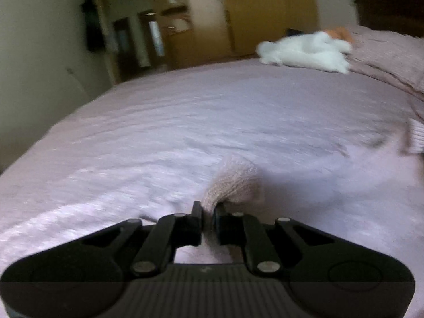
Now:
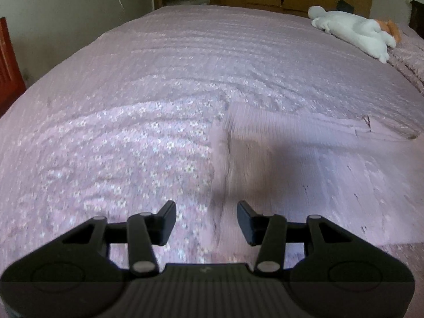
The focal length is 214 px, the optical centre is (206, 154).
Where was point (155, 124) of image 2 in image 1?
[75, 230]
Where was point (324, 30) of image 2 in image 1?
[275, 63]
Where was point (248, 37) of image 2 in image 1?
[190, 97]
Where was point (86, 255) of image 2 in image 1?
on the gripper
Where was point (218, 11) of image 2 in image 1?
[165, 78]
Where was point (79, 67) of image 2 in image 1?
[27, 166]
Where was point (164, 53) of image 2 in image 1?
[100, 139]
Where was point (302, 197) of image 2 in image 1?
hidden
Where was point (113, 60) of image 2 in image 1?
[54, 155]
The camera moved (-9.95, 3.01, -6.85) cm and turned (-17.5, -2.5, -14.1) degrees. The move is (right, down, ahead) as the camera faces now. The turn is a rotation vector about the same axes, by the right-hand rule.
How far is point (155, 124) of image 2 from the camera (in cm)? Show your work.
Same point in image 1: (75, 230)
Lens distortion: too large to triangulate
Depth by eye ~ 32.9 cm
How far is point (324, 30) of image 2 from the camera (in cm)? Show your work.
Same point in image 1: (275, 63)
Lens distortion: too large to triangulate
Depth by eye ~ 90.2 cm
